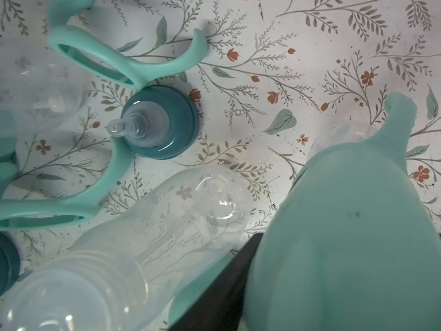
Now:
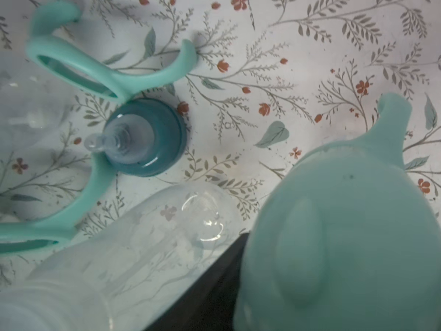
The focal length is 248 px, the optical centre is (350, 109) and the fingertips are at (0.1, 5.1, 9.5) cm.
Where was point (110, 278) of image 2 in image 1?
[140, 249]
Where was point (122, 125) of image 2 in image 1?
[140, 111]
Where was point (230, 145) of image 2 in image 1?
[240, 131]
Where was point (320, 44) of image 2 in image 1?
[327, 35]
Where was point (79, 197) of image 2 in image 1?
[102, 178]
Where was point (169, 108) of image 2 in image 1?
[182, 95]
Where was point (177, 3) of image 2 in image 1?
out of view
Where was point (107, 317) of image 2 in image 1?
[143, 282]
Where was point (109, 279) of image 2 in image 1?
[140, 250]
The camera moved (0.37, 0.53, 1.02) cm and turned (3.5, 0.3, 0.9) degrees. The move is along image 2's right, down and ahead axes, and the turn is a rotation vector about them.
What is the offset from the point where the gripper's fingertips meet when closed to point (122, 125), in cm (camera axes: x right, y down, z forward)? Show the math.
Match in image 1: (140, 111)
Lens distortion: small
Without the rotation = (140, 111) rotated by (-3.5, -0.3, -0.9) degrees = (137, 130)
Disparity in x = 137 - 122 = 15 px
Pixels from centre = 137 - 350 = -213 px
Depth = (focal length × move right - pixels from centre × move ahead) / disparity = (248 × 0.37 - (-213) × 1.02) / 15 = (91.76 - (-217.26)) / 15 = 309.02 / 15 = 20.6 cm
Right of the camera = (x - centre x) × depth / focal length = (122 - 350) × 20.6 / 248 = -18.9 cm
Down from the camera = (y - centre y) × depth / focal length = (125 - 109) × 20.6 / 248 = 1.3 cm
From the fingertips = (right, down, depth) - fingertips = (-18.9, 1.3, 20.6) - (0.1, 5.1, 9.5) = (-19.0, -3.8, 11.1) cm
If I closed now, would that point be between the fingertips? no
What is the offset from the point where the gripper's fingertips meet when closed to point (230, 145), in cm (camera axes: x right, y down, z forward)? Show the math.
Match in image 1: (240, 131)
Lens distortion: small
Without the rotation = (240, 131) rotated by (-3.5, -0.3, -0.9) degrees = (238, 148)
Disparity in x = 238 - 230 = 8 px, too small to triangulate
Depth by eye ≈ 23.9 cm
Right of the camera ≈ -11.6 cm
Down from the camera ≈ 3.3 cm
From the fingertips = (right, down, depth) - fingertips = (-11.6, 3.3, 23.9) - (0.1, 5.1, 9.5) = (-11.7, -1.8, 14.4) cm
If I closed now, would that point be between the fingertips? no
